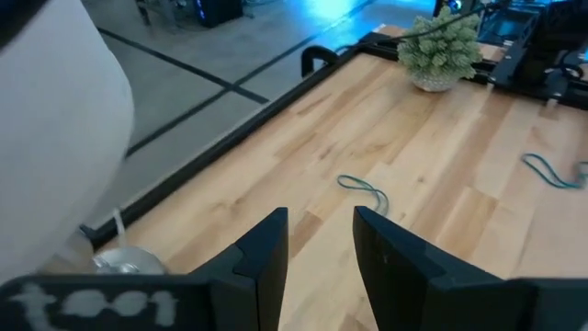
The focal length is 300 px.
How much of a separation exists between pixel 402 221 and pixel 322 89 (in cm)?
36.1

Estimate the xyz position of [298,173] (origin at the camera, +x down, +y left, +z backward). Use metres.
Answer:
(0.008, -0.004, -0.490)

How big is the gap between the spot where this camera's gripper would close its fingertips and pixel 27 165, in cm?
14.9

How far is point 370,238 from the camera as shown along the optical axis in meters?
0.087

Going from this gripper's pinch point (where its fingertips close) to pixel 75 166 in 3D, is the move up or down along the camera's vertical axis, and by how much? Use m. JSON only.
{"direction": "up", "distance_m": 0.020}

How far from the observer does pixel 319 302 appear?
0.345 metres

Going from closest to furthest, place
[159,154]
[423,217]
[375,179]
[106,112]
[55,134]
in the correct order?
[55,134], [106,112], [423,217], [375,179], [159,154]

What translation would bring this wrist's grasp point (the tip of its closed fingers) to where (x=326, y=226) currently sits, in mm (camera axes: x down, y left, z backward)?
(62, -33, -306)

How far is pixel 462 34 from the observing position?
1.726 ft

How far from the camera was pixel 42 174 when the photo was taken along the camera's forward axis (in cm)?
15.2

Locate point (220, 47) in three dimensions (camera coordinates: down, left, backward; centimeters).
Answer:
(-121.8, 75.5, -298.4)

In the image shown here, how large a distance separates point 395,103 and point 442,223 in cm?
28.8

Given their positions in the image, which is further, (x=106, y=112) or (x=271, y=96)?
(x=271, y=96)

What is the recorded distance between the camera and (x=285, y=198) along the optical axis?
456 millimetres

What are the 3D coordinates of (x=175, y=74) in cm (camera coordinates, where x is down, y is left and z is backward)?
(-85.0, 109.0, -266.9)

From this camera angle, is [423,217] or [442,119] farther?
[442,119]

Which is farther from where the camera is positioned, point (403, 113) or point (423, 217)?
point (403, 113)

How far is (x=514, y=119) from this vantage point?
1.781ft

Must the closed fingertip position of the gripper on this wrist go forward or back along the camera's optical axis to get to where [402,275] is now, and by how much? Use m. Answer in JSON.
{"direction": "back", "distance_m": 0.040}

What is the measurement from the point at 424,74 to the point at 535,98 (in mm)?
227

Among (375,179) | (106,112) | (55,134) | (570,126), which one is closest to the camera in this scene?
(55,134)

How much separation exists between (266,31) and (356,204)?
3.151 meters

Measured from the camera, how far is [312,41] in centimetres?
290.6

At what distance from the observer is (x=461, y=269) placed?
62 mm

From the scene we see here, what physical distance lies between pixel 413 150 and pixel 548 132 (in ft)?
0.791

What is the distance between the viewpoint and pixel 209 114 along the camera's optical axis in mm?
2184
